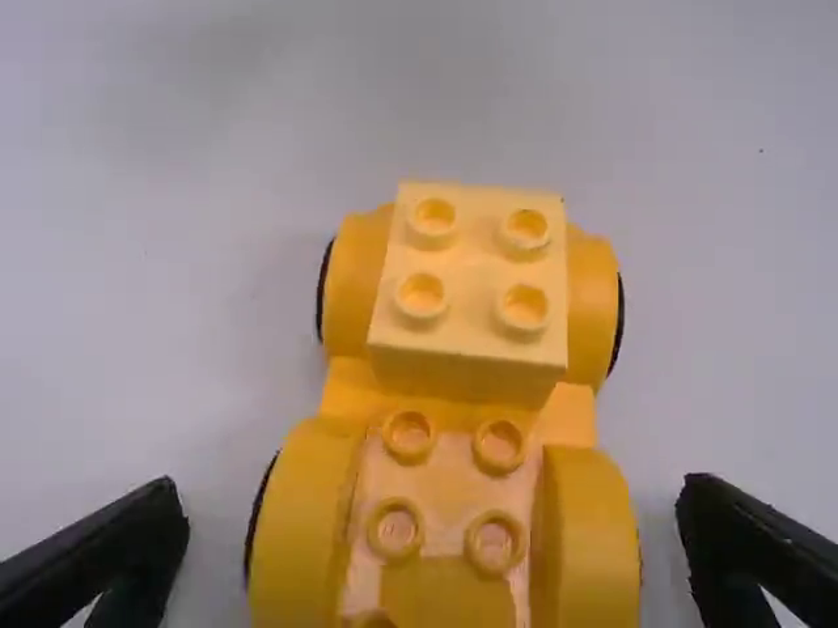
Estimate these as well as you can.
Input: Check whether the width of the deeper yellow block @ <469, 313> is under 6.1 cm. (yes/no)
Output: yes
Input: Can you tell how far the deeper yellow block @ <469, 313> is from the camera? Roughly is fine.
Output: 8 cm
